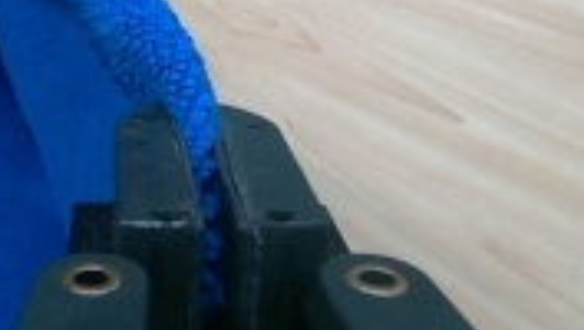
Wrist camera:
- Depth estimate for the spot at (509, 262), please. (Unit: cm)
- Close to 28.8 cm.
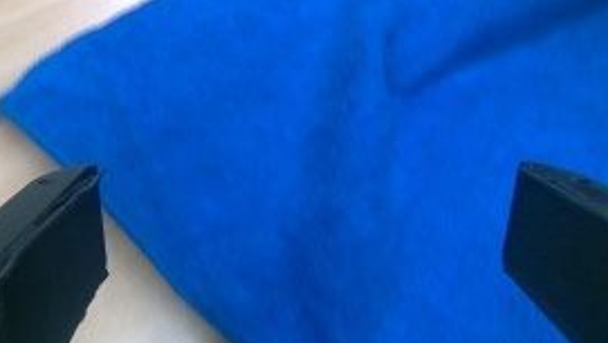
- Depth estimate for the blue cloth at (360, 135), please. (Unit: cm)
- Close to 20.8 cm.
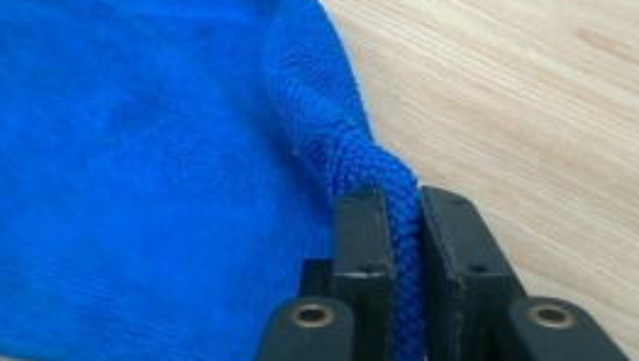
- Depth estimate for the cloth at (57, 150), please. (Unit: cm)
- Close to 14.9 cm.
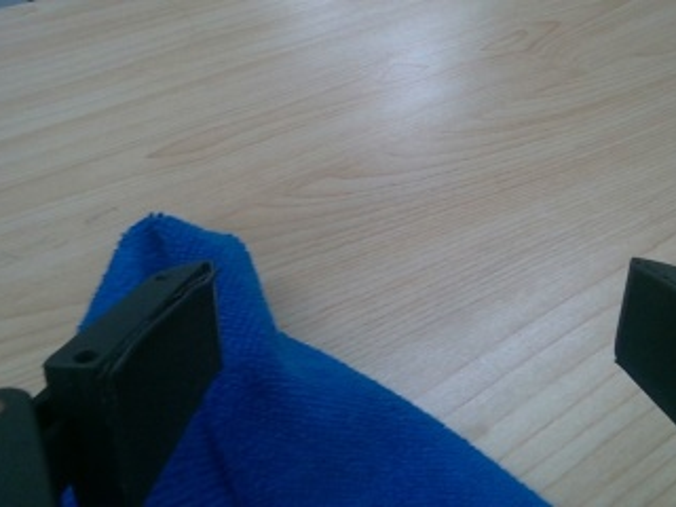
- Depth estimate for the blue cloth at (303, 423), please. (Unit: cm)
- Close to 13.0 cm.
